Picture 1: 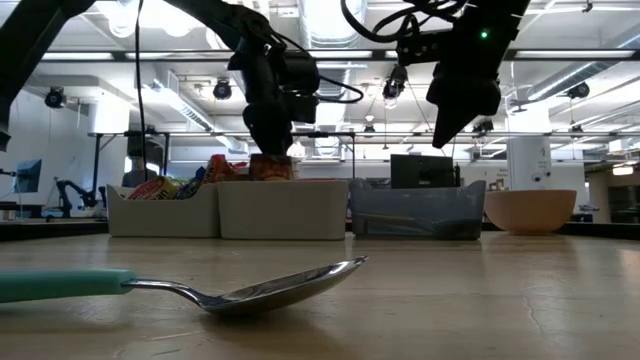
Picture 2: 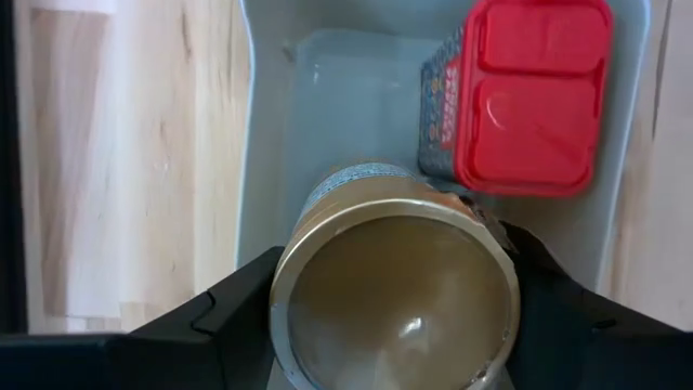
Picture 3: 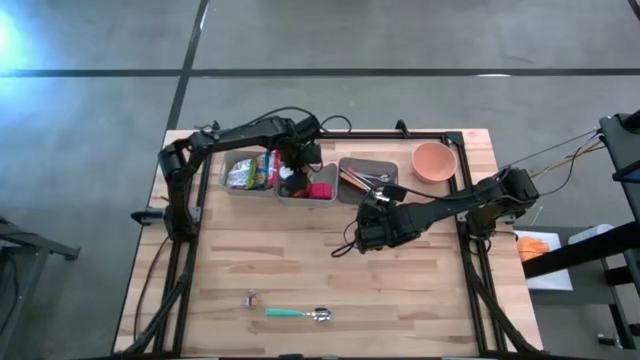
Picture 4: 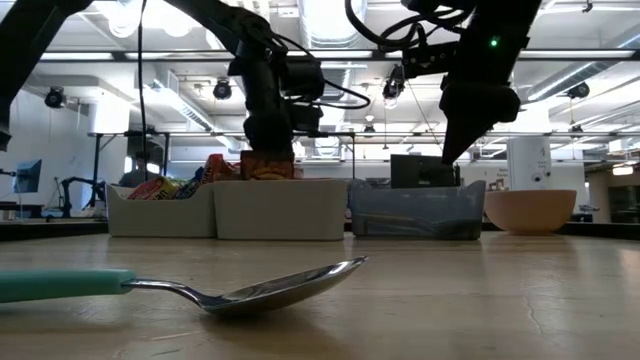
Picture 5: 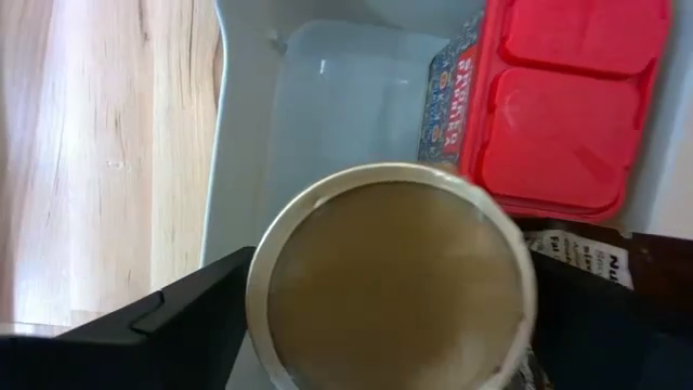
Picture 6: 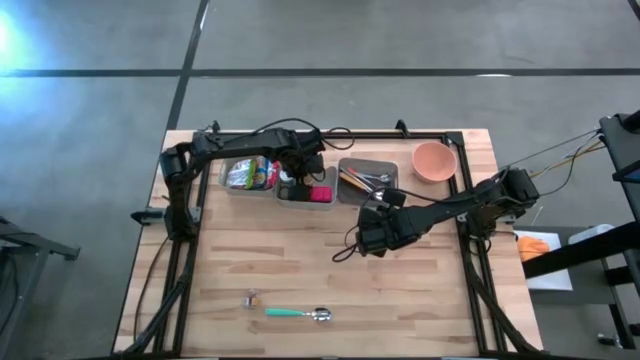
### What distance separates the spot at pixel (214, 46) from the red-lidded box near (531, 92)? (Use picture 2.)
about 163 mm

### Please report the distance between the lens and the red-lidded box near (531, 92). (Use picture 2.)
about 113 mm

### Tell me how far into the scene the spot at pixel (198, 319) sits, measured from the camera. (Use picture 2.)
about 63 mm

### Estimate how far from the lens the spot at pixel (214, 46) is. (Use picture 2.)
about 192 mm

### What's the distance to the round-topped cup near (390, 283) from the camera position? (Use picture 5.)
about 79 mm

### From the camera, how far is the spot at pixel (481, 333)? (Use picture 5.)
about 78 mm

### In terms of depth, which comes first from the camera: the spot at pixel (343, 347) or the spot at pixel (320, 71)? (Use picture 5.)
the spot at pixel (343, 347)

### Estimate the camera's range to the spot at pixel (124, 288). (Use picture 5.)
about 187 mm

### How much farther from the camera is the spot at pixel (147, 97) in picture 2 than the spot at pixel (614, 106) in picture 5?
102 mm

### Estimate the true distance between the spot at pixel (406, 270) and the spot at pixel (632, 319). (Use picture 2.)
about 42 mm

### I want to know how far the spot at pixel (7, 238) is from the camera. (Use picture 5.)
about 184 mm

